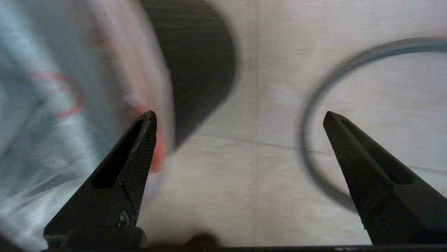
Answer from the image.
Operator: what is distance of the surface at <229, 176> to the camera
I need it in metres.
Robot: 0.438 m
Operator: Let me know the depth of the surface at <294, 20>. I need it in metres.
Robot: 0.275 m
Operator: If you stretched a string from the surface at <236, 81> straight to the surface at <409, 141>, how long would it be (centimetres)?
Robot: 24.7 cm
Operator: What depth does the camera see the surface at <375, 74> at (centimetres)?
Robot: 27.0 cm
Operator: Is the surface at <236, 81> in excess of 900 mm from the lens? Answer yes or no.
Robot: No
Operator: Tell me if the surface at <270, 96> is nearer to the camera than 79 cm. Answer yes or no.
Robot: Yes
